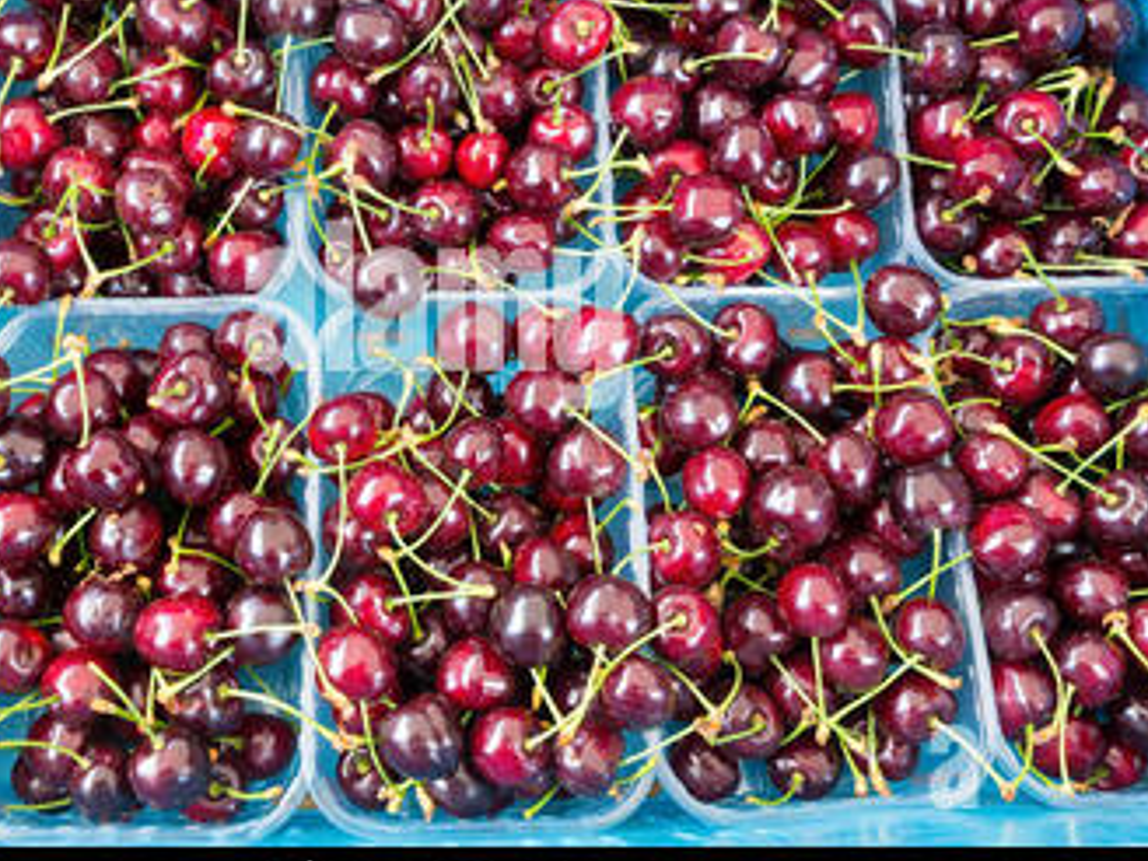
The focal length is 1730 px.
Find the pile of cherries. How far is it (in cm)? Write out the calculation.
Location: (803, 540)
Opposite edges: (754, 302), (810, 799)
Size in the image = √((810 - 754)² + (799 - 302)²) = 500 px
Physical size ≈ 14.5 cm
Depth = focal length × physical size / size in the image = 1730 × 14.5 / 500 = 50.2 cm
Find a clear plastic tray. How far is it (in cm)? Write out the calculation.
Location: (624, 533)
Opposite edges: (442, 295), (505, 841)
Size in the image = √((505 - 442)² + (841 - 295)²) = 550 px
Physical size ≈ 17.1 cm
Depth = focal length × physical size / size in the image = 1730 × 17.1 / 550 = 53.8 cm
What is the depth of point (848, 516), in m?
0.52
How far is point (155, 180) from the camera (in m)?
0.52
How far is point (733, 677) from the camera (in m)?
0.50
